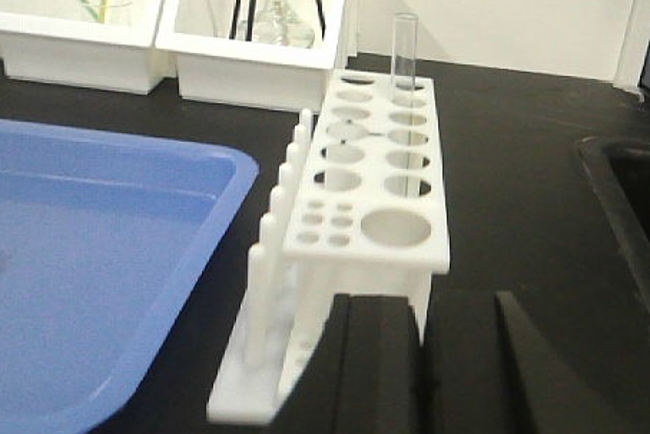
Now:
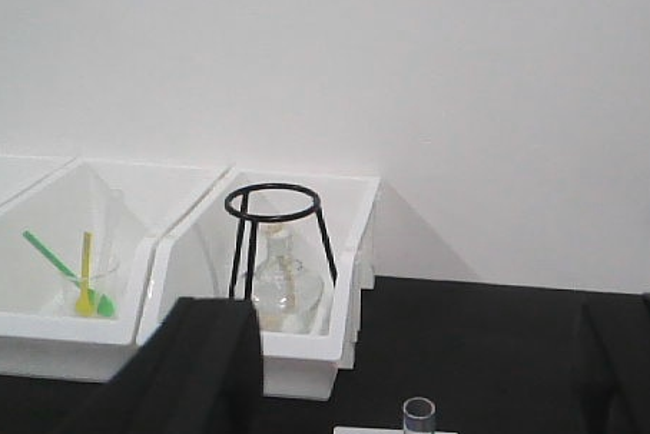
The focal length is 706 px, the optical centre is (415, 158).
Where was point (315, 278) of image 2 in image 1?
[307, 29]
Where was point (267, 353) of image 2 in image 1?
[269, 59]
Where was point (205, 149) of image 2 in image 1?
out of view
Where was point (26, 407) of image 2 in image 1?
[57, 99]
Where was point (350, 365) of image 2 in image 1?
hidden
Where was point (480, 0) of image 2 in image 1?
out of view
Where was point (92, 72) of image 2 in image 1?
out of view
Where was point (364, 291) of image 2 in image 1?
[348, 60]
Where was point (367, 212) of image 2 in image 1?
out of view
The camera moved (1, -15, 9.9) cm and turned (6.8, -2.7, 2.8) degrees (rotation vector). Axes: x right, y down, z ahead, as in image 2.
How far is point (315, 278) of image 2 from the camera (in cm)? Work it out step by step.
Same point in image 1: (307, 29)
Lens distortion: small
Corrected for the turn = (307, 29) rotated by (-6.8, 2.7, -2.8) degrees = (338, 119)
Parallax in y = 119 - 278 = -159 px
Pixels from centre = 119 - 158 = -39 px
Depth = (focal length × move down - pixels from centre × move ahead) / parallax = (706 × (-15) - (-39) × 9.9) / (-159) = (-10590 - (-386.1)) / (-159) = -10203.9 / (-159) = 64.2 cm
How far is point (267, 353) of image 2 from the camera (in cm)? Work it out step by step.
Same point in image 1: (269, 59)
Lens distortion: small
Corrected for the turn = (269, 59) rotated by (-6.8, 2.7, -2.8) degrees = (302, 150)
Parallax in y = 150 - 353 = -203 px
Pixels from centre = 150 - 158 = -8 px
Depth = (focal length × move down - pixels from centre × move ahead) / parallax = (706 × (-15) - (-8) × 9.9) / (-203) = (-10590 - (-79.2)) / (-203) = -10510.8 / (-203) = 51.8 cm
